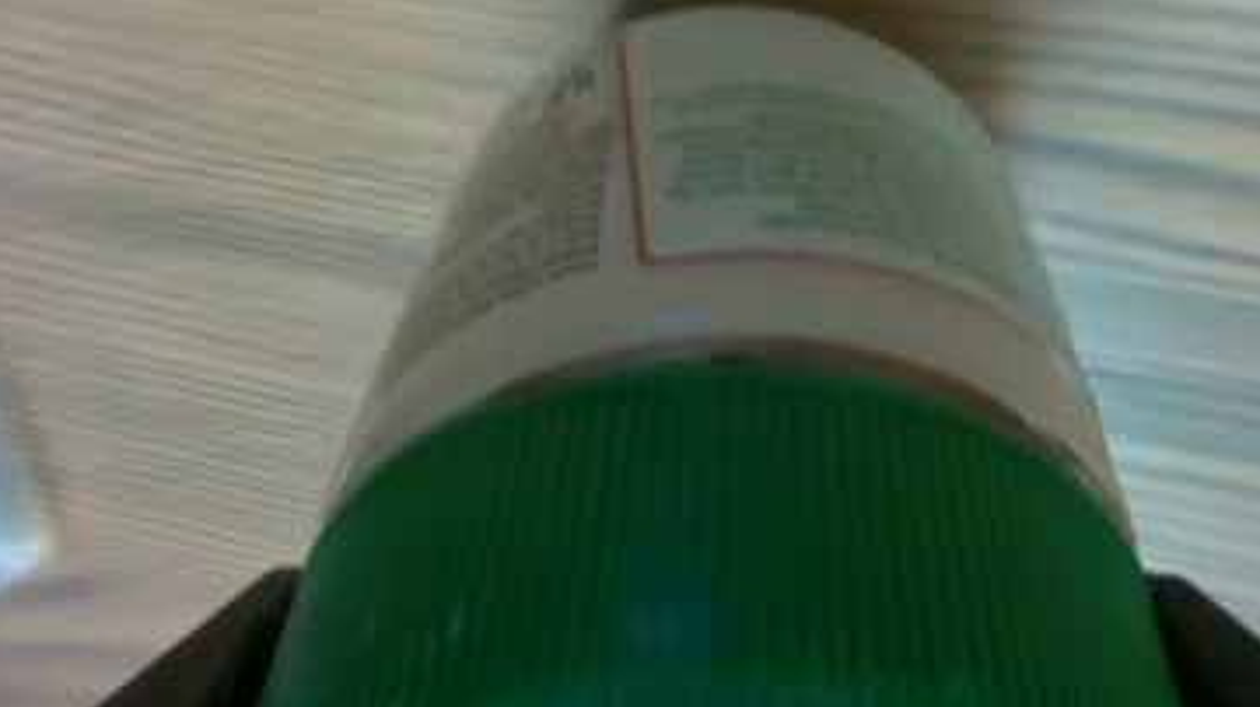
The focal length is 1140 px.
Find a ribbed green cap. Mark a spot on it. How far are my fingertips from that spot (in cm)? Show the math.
Where the fingertips would meet: pixel (754, 636), depth ≈ 9.5 cm
Ribbed green cap: pixel (715, 593), depth ≈ 6.2 cm
Forward = object depth − fingertip depth = 6.2 − 9.5 = -3.3 cm
Right of the fingertips ≈ -0.2 cm
Down from the fingertips ≈ -1.5 cm
Straight-line distance = √(forward² + right² + down²) = √((-3.3)² + (-0.2)² + (-1.5)²) = 3.6 cm
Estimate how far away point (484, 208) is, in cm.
10.2
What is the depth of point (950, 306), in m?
0.085
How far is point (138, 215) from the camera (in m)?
0.187
